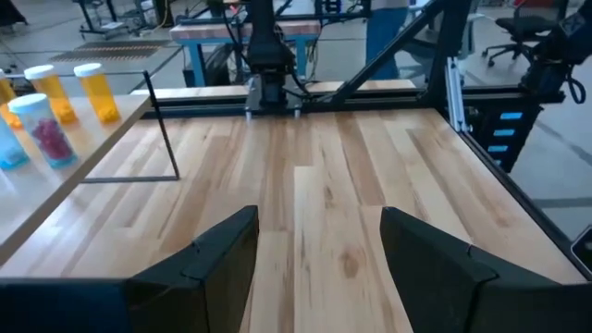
A gripper heading camera-left to come level with the white cap at [35, 73] halts here. Which error is this, stopped short or overshot?
Stopped short

If this image were spun half a turn, would the gripper appear right of the white cap at [35, 73]?
No

Which side of the image has the pale yellow bottle at [89, 72] in it, left or right?
Left

